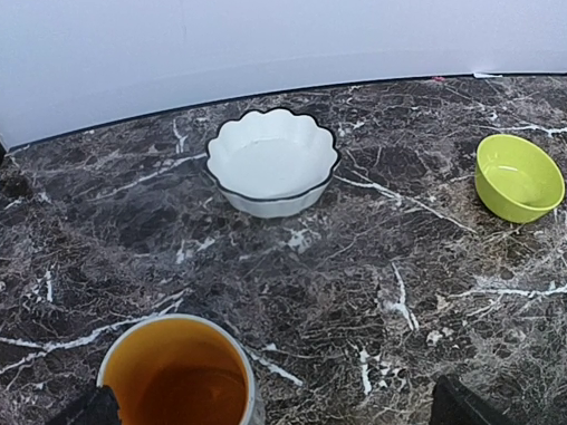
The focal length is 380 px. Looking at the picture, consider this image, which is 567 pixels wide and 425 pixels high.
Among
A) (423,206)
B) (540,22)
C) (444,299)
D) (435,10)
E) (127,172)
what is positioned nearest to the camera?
(444,299)

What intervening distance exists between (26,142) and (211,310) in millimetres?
437

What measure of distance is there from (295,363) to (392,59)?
465 mm

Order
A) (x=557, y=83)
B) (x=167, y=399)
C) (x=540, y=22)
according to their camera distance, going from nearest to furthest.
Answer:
(x=167, y=399) → (x=540, y=22) → (x=557, y=83)

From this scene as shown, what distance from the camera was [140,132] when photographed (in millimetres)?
486

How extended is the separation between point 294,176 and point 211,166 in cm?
9.1

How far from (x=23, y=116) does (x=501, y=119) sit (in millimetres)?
720

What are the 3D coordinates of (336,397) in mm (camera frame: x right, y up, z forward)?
(44, -149, 284)

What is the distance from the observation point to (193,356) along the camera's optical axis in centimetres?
24.6

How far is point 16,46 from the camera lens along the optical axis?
1.288ft

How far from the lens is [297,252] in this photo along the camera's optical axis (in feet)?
1.213

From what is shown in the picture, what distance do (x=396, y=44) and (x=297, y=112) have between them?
198 millimetres

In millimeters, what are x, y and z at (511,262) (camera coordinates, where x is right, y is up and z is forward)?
(241, -53, 354)

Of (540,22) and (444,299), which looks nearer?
(444,299)

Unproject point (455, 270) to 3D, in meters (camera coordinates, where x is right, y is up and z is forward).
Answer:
(0.171, -0.057, 0.352)

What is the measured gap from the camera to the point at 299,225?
1.274ft

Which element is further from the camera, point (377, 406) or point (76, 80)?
point (76, 80)

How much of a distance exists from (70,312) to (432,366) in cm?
34.0

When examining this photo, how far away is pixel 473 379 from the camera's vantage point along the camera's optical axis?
28.5 cm

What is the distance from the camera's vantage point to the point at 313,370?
0.299 metres

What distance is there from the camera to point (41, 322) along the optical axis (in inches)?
12.58

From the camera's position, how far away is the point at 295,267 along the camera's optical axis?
360mm

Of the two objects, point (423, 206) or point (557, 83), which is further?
point (557, 83)
